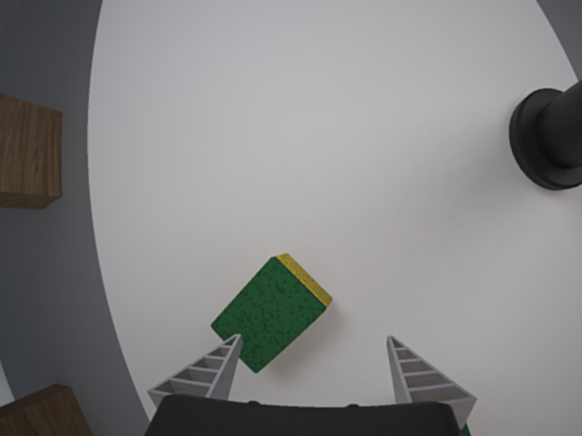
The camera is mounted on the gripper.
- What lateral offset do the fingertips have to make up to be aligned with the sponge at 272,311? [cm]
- Left 3.6 centimetres
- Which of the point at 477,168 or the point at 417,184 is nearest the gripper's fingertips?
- The point at 417,184
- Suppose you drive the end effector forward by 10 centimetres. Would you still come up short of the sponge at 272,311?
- No
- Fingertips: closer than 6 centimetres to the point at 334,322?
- No
